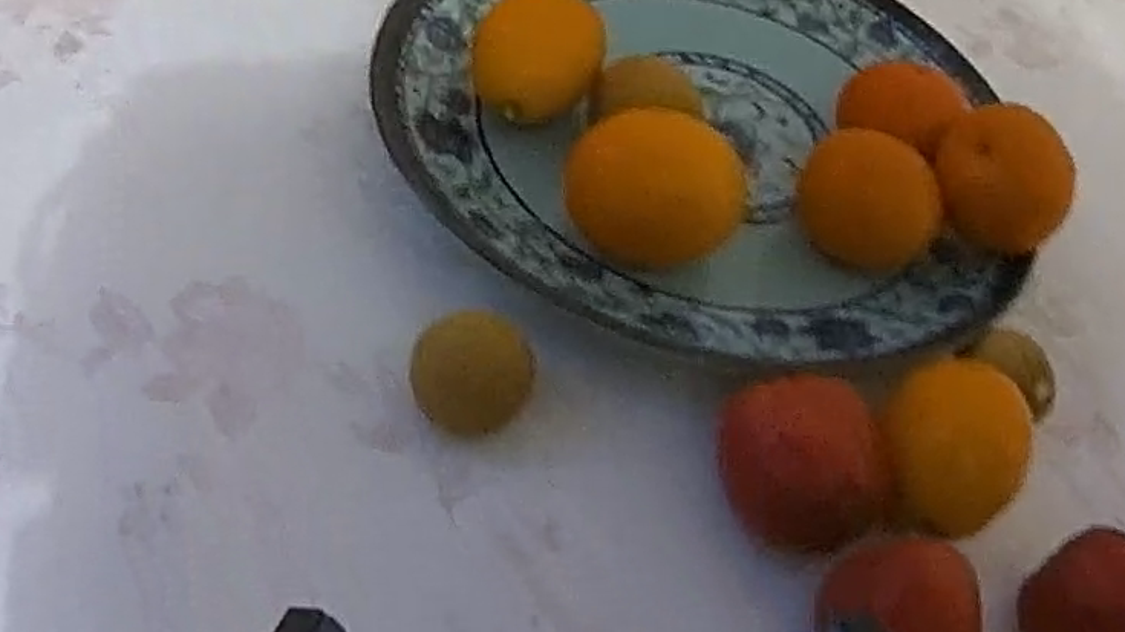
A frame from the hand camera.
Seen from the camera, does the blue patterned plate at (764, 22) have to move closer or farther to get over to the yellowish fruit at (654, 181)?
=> Closer
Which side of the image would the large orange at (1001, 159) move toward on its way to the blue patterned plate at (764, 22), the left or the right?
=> Left
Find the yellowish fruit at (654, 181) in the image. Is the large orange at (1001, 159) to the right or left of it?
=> Right
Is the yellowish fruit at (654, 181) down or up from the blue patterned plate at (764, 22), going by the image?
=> Down
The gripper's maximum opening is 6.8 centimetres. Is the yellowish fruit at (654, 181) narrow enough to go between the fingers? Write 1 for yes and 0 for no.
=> 1
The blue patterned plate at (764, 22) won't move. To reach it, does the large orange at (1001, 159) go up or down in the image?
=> Up
